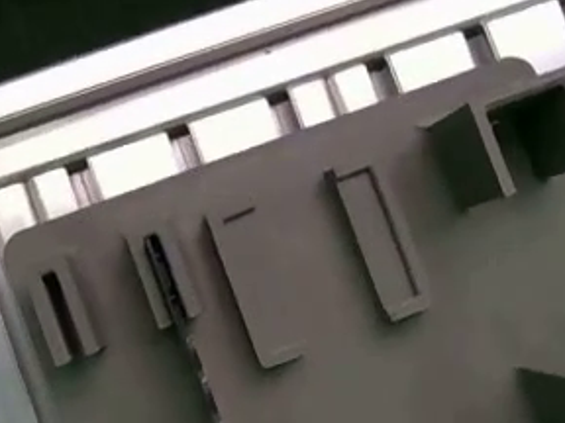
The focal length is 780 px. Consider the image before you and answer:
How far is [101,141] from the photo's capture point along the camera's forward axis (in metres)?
0.28

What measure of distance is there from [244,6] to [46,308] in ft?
0.44

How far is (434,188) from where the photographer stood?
0.967ft

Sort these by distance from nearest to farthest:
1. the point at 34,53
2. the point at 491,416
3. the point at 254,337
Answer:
the point at 254,337 < the point at 491,416 < the point at 34,53

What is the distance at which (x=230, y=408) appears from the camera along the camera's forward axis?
0.28 metres

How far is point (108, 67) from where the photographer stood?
0.934ft

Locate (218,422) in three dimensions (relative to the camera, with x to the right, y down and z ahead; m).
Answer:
(-0.022, 0.071, 0.259)

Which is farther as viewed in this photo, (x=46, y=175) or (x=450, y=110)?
(x=450, y=110)

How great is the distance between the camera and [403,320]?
287mm

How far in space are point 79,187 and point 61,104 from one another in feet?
0.10

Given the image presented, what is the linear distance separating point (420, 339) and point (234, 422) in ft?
0.24

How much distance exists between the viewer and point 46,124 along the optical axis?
284 millimetres

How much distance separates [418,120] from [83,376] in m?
0.15

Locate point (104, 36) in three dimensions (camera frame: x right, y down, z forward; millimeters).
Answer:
(-258, -255, 1118)

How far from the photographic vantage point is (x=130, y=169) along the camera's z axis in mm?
283

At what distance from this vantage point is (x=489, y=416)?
0.29m

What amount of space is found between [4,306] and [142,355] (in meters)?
0.05

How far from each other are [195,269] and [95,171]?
0.171 feet

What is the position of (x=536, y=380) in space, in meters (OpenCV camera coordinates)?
(0.087, 0.060, 0.283)

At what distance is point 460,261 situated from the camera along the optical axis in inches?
11.55

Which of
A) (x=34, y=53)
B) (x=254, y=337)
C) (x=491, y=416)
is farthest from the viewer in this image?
(x=34, y=53)

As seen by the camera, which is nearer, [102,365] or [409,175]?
[102,365]

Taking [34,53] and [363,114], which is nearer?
[363,114]
